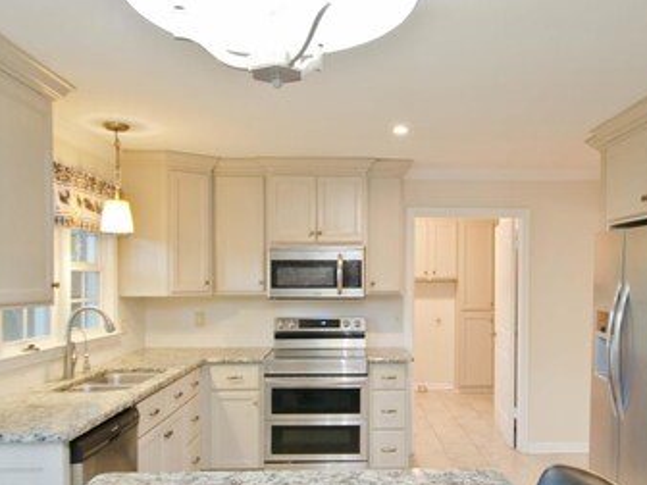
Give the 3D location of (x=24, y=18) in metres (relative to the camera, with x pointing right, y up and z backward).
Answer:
(-1.01, 0.76, -1.93)

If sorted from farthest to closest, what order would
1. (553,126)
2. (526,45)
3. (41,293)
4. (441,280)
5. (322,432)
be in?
(441,280) → (322,432) → (553,126) → (41,293) → (526,45)

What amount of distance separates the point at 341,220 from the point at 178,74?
1860 millimetres

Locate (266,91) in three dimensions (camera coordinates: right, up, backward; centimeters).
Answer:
(-25, 70, -254)

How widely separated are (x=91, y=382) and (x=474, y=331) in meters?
4.54

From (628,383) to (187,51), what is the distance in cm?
247

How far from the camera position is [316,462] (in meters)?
3.63

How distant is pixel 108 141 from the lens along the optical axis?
3.63 meters

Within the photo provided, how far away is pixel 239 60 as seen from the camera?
110 cm

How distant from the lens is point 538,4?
1658mm

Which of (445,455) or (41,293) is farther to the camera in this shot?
(445,455)

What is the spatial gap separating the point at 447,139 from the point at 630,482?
2178mm

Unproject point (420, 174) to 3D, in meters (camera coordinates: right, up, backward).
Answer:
(0.81, 0.55, -4.24)

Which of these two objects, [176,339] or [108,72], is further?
[176,339]

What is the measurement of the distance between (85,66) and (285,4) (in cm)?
164

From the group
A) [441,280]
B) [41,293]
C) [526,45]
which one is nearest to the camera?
[526,45]

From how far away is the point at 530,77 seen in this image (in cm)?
226

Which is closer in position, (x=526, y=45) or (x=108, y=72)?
(x=526, y=45)

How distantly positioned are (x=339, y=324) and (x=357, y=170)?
122cm

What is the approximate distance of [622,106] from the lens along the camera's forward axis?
2.59 metres

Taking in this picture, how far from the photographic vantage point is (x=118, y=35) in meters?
2.02

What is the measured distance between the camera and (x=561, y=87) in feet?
7.76

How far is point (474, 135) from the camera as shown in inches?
126
